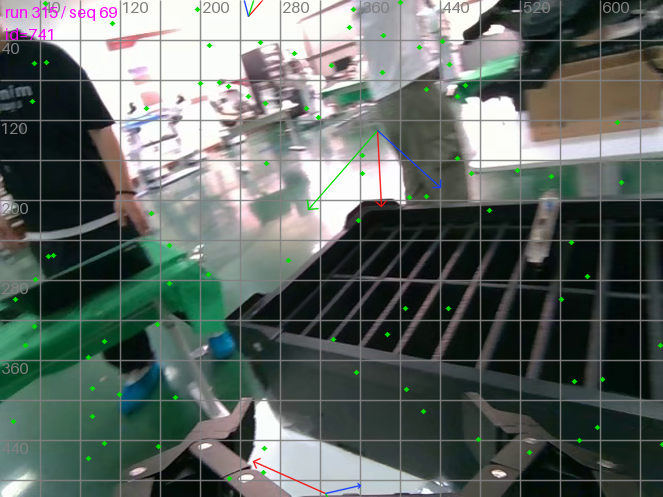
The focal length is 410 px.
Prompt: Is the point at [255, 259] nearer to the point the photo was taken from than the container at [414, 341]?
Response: Nope

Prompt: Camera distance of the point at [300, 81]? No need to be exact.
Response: 7.0 metres

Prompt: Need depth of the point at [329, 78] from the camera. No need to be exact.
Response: 7.1 metres

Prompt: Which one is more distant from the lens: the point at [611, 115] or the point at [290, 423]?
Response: The point at [611, 115]

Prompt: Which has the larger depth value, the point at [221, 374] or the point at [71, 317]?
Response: The point at [221, 374]

